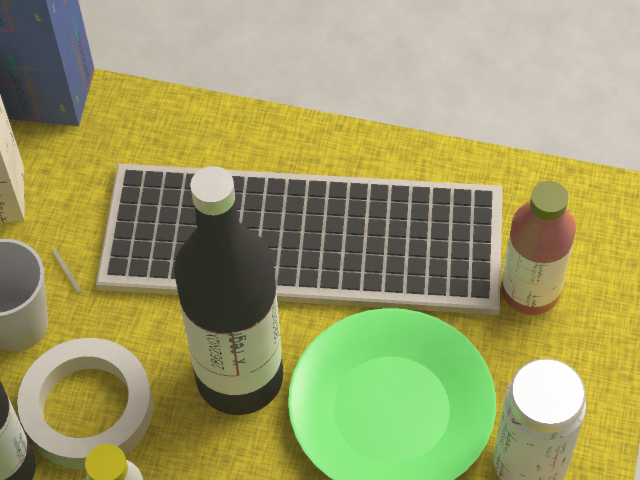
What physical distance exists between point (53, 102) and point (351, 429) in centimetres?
42.5

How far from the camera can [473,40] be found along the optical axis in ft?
7.859

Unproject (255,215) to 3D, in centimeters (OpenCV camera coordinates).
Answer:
(-5.9, -2.2, 138.4)

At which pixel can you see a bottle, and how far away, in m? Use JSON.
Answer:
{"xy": [228, 302], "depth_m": 1.137}

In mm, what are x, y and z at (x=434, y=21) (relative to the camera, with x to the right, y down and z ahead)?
(182, -346, 2417)

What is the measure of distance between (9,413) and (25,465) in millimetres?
83

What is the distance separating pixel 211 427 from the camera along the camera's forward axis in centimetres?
129.5

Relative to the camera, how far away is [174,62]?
2.384 metres

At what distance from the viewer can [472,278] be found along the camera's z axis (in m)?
1.349

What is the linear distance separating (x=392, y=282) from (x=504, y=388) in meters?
0.135

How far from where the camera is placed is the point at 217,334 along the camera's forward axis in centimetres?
117.5

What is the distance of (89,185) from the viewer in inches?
56.09

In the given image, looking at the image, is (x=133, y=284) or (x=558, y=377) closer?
(x=558, y=377)

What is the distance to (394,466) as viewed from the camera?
1267 mm

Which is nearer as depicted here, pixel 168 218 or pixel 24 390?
pixel 24 390

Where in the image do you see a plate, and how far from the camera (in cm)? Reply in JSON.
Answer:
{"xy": [392, 398], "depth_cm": 130.1}

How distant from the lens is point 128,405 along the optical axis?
1280mm

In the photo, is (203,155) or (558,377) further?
(203,155)

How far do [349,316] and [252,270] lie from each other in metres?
0.209
